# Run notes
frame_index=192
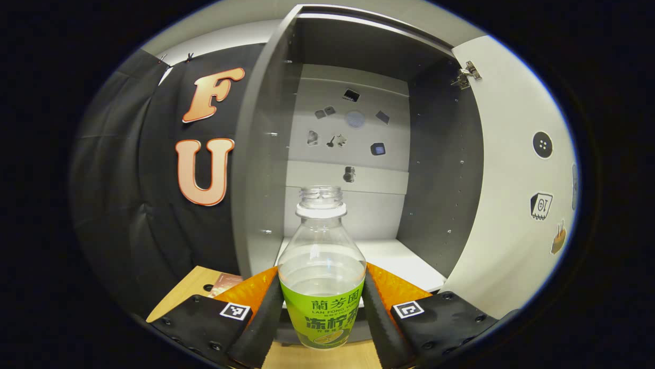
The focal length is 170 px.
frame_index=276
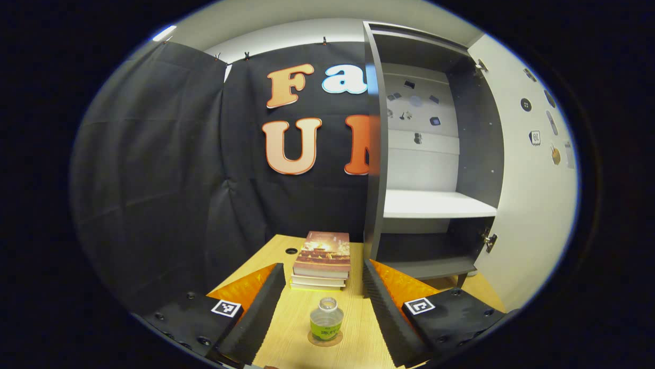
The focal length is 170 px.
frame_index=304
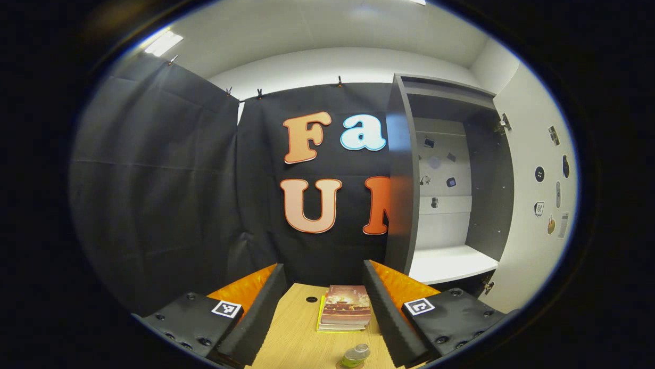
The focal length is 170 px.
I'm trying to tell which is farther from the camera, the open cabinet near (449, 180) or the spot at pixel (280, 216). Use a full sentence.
Of the pair the open cabinet near (449, 180) and the spot at pixel (280, 216), the one farther out is the spot at pixel (280, 216).
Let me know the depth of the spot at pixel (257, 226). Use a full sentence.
The distance between the lens and the spot at pixel (257, 226) is 35.6 inches.
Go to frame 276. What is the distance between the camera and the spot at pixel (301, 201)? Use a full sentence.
Along the camera's viewing axis, the spot at pixel (301, 201) is 34.2 inches out.
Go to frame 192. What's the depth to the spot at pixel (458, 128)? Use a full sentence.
The range from the camera to the spot at pixel (458, 128) is 10.8 inches.
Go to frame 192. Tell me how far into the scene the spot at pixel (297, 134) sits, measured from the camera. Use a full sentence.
The spot at pixel (297, 134) has a depth from the camera of 18.0 inches.
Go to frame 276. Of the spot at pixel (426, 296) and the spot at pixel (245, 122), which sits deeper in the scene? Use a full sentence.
Of the two, the spot at pixel (426, 296) and the spot at pixel (245, 122), the farther is the spot at pixel (245, 122).
